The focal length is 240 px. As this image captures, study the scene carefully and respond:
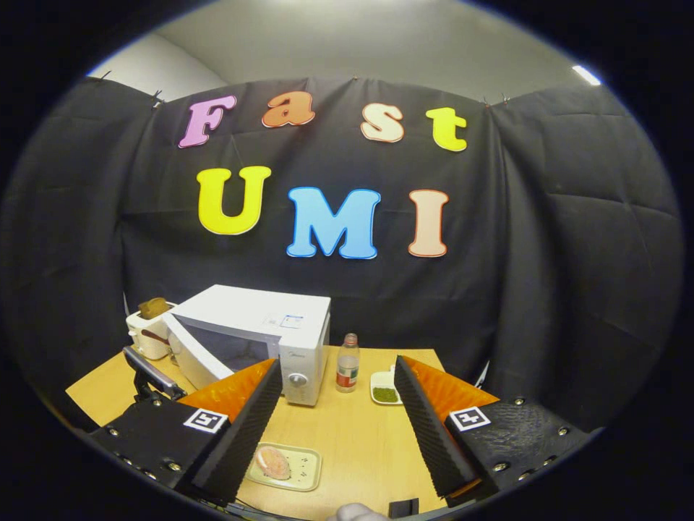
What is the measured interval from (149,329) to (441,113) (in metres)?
1.50

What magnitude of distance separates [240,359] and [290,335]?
279 millimetres

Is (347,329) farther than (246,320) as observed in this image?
Yes

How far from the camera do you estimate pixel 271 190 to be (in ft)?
2.74

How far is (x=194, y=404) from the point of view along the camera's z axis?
0.230ft

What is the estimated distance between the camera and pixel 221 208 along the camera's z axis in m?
0.82

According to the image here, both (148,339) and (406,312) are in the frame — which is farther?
(406,312)

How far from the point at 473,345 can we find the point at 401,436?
0.69 metres

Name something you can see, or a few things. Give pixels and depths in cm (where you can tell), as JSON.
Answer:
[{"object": "pale tray", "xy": [300, 474]}, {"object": "wooden table", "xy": [358, 434], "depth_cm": 39.2}]

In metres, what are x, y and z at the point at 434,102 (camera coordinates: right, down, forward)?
(0.430, -0.860, 0.799)

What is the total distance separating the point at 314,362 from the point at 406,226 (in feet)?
2.14

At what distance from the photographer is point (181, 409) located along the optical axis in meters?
0.06

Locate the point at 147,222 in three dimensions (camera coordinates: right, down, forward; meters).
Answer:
(-0.871, -0.198, 0.716)

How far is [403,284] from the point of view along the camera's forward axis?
883 millimetres

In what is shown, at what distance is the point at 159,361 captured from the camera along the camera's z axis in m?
0.50

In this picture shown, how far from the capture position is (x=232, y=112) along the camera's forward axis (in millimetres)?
758

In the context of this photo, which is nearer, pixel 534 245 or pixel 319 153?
pixel 534 245

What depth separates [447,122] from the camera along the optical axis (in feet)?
2.66
